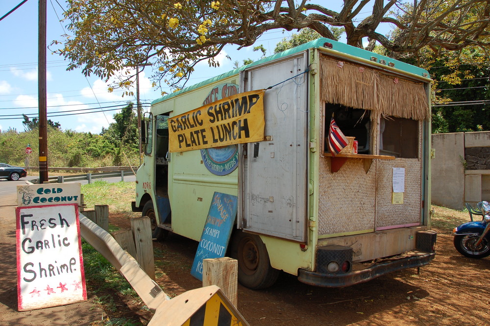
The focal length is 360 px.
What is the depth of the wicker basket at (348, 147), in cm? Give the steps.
Edge pixels: (347, 136), (347, 154)
True size ~ 20.3 cm
Apparent size = 154 - 136 = 18 px
Distance from the camera = focal length * true size / apparent size = 360 * 20.3 / 18 = 406.0 cm
